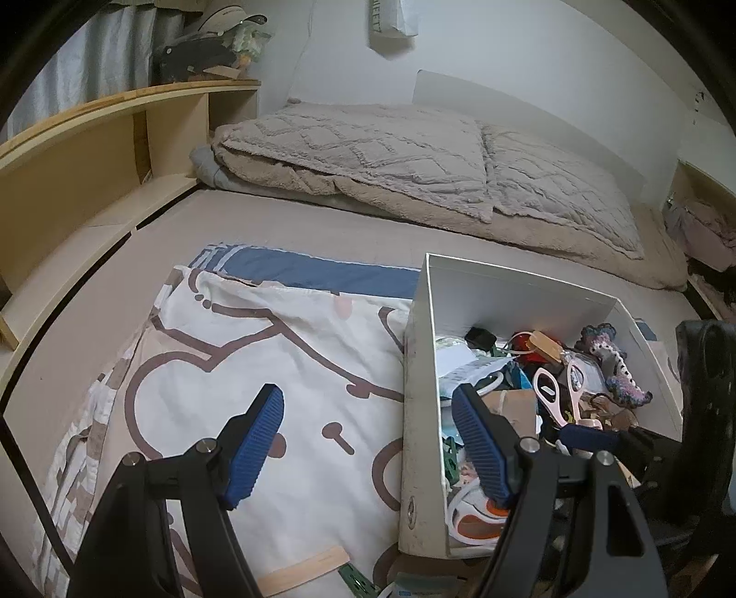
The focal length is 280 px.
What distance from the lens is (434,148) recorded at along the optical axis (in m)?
0.606

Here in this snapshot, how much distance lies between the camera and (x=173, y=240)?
1.403 feet

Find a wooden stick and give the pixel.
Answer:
(303, 571)

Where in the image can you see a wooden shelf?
(92, 152)

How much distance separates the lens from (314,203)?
62.6 cm

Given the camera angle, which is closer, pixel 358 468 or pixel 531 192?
pixel 358 468

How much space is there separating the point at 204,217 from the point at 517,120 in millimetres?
1034

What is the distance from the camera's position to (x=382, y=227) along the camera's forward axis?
59.3 cm

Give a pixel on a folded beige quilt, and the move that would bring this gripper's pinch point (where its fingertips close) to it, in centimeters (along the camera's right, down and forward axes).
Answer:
(414, 156), offset (11.7, -41.7, 46.6)

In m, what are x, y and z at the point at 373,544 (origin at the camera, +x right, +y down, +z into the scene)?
(0.007, 0.185, 0.173)

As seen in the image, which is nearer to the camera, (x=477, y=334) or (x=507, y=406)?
(x=507, y=406)

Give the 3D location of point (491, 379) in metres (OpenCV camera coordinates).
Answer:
(0.109, 0.056, 0.225)

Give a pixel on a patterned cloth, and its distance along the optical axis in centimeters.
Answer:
[238, 359], 27.5 centimeters

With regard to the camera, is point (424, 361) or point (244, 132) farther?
point (244, 132)

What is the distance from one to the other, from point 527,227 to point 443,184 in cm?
24.9

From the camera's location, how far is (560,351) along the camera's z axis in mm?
297

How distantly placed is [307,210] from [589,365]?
0.606 metres

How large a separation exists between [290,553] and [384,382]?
196 millimetres

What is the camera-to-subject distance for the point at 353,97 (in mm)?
762

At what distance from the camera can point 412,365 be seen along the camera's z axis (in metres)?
0.261

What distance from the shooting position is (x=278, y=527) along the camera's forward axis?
171mm
